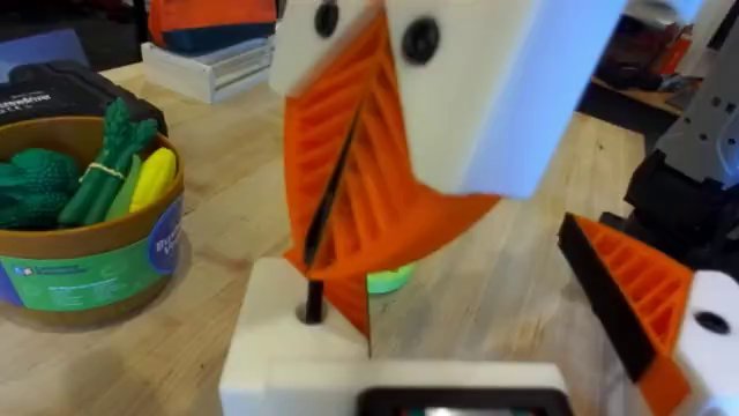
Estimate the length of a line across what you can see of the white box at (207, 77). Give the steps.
Real size: about 7.0 cm
Opposite edges: (207, 53), (209, 103)
Size in pixels = sqrt((209 - 207)^2 + (103 - 53)^2) = 50 px
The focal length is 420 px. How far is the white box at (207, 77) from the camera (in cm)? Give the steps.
Distance from the camera = focal length * real size / size in pixels = 420 * 7.0 / 50 = 58.8 cm
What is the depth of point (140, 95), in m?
0.567
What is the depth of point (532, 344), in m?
0.362
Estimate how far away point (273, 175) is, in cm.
48.3
